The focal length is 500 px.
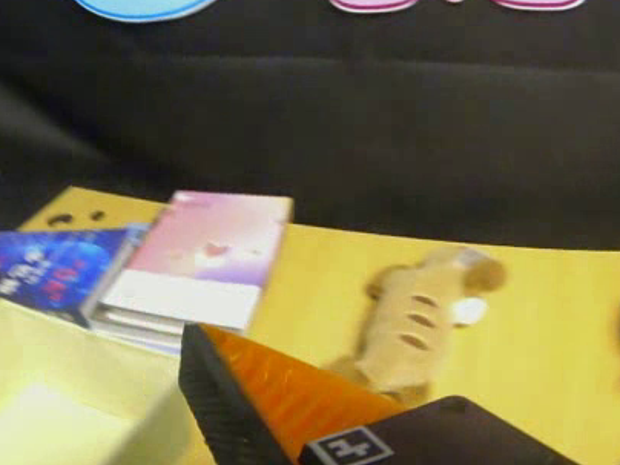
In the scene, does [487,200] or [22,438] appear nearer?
[22,438]

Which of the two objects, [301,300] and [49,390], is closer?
[49,390]

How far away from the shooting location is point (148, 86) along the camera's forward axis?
2.349 feet

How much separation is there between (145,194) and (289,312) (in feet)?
1.419

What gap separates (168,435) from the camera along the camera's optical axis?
14.23 inches

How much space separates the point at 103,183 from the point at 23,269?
0.343m

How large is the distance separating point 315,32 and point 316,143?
0.183 meters

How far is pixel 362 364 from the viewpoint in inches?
19.00

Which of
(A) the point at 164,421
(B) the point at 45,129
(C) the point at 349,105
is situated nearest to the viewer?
(A) the point at 164,421

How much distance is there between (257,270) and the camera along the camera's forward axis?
1.730 ft

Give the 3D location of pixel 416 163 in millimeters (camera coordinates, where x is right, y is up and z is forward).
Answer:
(161, 103, 727)

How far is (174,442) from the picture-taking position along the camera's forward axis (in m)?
0.387

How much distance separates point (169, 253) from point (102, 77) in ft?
1.291

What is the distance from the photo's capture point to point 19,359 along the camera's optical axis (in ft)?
1.357

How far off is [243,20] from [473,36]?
31.9 centimetres

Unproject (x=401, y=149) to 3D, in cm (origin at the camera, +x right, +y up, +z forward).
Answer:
(13.7, 12.4, 71.7)

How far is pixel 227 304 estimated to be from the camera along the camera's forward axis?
1.597 feet

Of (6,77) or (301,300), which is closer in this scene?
(301,300)

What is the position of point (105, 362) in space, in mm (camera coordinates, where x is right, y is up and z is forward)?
(-151, -125, 372)

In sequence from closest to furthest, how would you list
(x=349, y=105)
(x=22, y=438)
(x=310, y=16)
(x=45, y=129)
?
(x=22, y=438) → (x=310, y=16) → (x=349, y=105) → (x=45, y=129)

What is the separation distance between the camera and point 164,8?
621 millimetres

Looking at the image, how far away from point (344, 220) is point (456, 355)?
38.1 centimetres

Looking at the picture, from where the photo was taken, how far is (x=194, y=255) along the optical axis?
1.802ft
